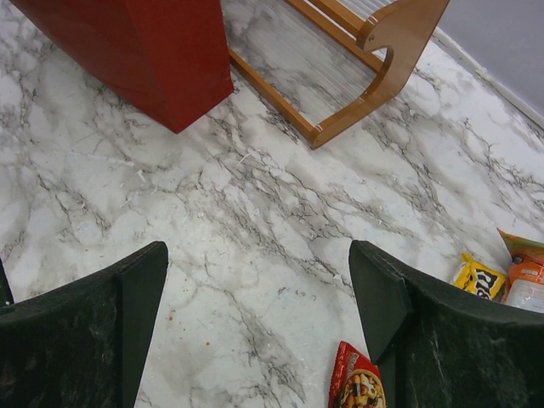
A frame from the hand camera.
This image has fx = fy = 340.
[INFO] the point at x=85, y=35 depth value: 0.377 m
[INFO] depth to the point at x=99, y=356: 0.088 m
[INFO] closer: the point at x=209, y=346 or the point at x=213, y=79: The point at x=209, y=346
[INFO] depth order the point at x=393, y=392 vs the point at x=266, y=256 - farther: The point at x=266, y=256
[INFO] distance the point at x=85, y=35 to the point at x=71, y=133: 0.134 m
[INFO] the point at x=209, y=346–the point at x=99, y=356 distance: 0.274 m
